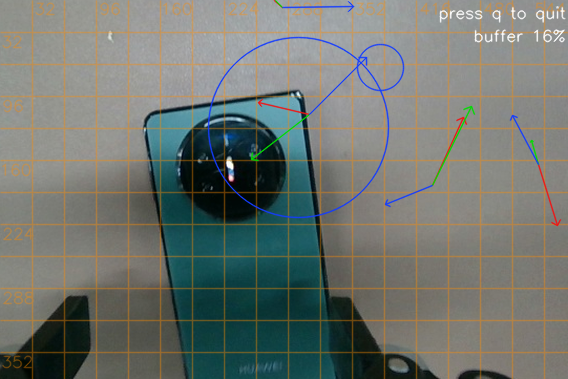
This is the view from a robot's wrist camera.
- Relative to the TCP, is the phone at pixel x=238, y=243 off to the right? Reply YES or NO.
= YES
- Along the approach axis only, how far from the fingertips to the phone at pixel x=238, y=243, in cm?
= 1.7
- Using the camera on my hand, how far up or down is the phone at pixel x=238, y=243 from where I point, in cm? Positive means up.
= 2.1
